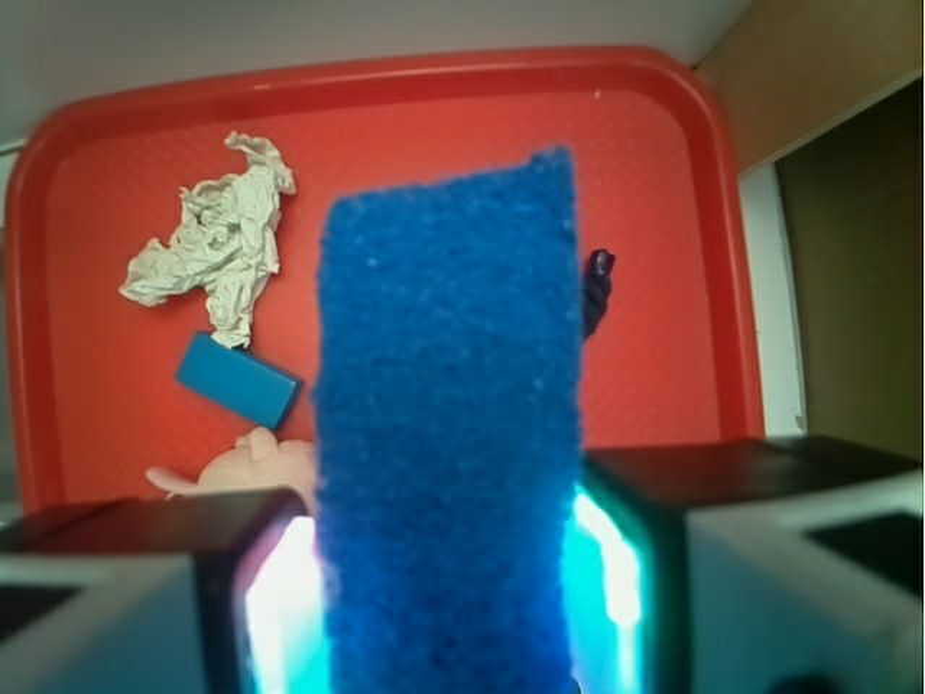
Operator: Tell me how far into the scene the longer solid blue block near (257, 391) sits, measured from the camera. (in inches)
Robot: 9.4 in.
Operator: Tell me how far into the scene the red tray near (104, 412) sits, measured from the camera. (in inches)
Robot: 9.8 in.
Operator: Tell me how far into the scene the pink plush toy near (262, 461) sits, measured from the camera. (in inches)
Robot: 8.7 in.
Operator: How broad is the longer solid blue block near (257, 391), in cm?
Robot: 2.8 cm.
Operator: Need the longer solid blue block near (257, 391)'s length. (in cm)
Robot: 6.1 cm.
